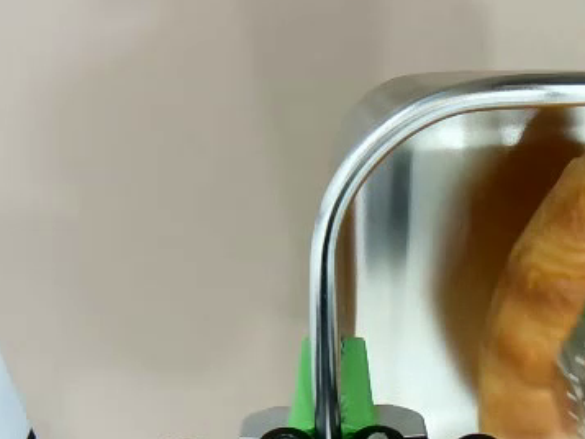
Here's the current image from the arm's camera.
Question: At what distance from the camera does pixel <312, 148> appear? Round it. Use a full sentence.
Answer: From where the picture was taken, pixel <312, 148> is about 33 centimeters away.

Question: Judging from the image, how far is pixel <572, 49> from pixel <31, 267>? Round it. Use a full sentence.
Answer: The distance of pixel <572, 49> from pixel <31, 267> is about 36 centimeters.

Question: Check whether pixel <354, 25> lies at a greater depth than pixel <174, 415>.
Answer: No

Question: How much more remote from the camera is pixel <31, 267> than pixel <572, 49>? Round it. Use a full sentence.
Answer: From the viewpoint, pixel <31, 267> is farther than pixel <572, 49> by approximately 8 centimeters.

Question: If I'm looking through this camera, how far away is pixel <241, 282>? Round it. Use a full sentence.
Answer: Pixel <241, 282> is at a depth of 37 centimeters.

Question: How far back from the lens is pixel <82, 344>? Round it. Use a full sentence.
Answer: In camera coordinates, pixel <82, 344> has a depth of 40 centimeters.

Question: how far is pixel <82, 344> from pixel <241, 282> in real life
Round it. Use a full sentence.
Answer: The actual distance between pixel <241, 282> and pixel <82, 344> is close to 13 centimeters.

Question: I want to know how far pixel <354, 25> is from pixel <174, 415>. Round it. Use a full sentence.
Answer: A straight line from pixel <354, 25> to pixel <174, 415> would be 29 centimeters long.

